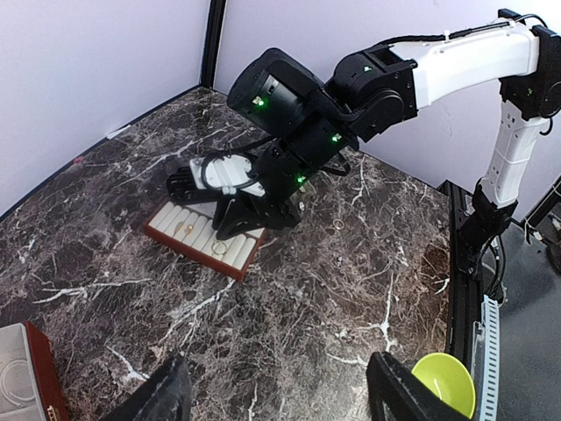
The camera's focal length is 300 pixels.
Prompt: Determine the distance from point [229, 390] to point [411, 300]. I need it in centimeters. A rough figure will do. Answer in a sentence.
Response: Measured in 3D, the distance from point [229, 390] to point [411, 300] is 30 cm.

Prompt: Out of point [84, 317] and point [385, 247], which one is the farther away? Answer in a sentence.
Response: Comparing how far point [84, 317] and point [385, 247] are from the camera, the farther is point [385, 247].

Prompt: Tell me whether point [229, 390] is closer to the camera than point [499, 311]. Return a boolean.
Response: True

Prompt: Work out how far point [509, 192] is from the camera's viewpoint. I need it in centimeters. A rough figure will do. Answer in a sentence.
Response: The estimated depth of point [509, 192] from the camera is 39 cm.

